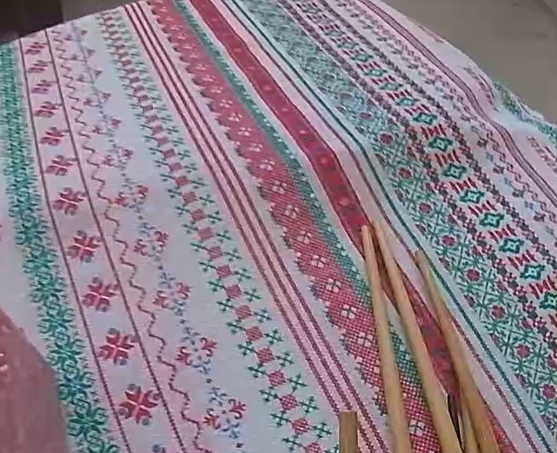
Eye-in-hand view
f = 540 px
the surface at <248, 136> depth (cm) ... 28.8
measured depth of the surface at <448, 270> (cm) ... 24.7
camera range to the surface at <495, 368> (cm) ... 21.6
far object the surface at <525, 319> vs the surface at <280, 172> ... surface at <280, 172>
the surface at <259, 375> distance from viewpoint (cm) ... 21.5
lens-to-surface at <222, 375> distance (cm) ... 21.5
